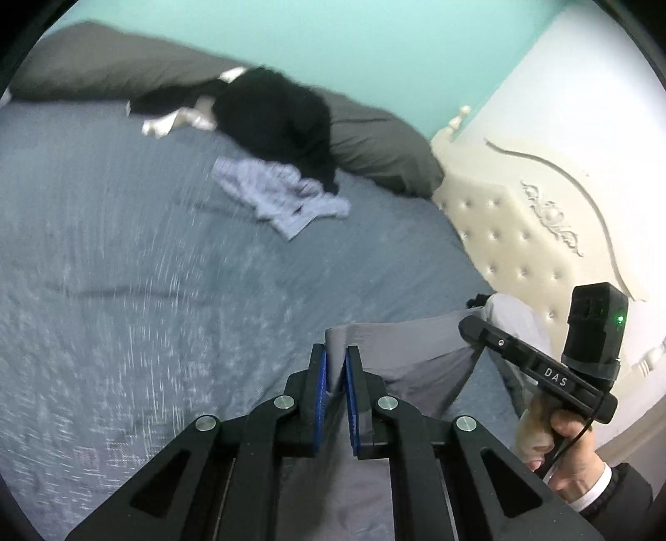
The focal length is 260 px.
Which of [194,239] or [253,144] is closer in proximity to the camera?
[194,239]

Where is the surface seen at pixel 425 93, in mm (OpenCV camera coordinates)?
(436, -908, 923)

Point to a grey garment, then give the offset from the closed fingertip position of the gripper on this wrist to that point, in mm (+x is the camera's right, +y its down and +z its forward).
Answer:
[400,346], offset (43, 5, 28)

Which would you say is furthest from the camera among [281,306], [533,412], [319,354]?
[281,306]

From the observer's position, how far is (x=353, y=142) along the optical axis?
2.516 feet

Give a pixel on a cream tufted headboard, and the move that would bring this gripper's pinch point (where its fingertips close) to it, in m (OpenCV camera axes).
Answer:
(520, 233), offset (0.722, -0.228, 0.659)

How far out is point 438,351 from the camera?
17.2 centimetres

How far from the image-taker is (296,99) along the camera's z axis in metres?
0.622

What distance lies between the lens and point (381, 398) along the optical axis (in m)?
0.081

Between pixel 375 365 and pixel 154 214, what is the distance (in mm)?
344

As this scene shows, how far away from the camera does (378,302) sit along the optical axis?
17.78 inches

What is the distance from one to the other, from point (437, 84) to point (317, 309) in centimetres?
124.4

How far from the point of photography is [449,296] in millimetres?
648

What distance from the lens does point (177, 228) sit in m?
0.301

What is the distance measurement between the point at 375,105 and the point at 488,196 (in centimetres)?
63.8

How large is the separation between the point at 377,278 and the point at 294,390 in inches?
16.85

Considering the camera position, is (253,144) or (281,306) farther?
(253,144)

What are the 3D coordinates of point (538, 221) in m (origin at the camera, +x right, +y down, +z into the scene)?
(0.776, -0.238, 0.730)

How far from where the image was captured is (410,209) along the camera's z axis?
0.951 metres
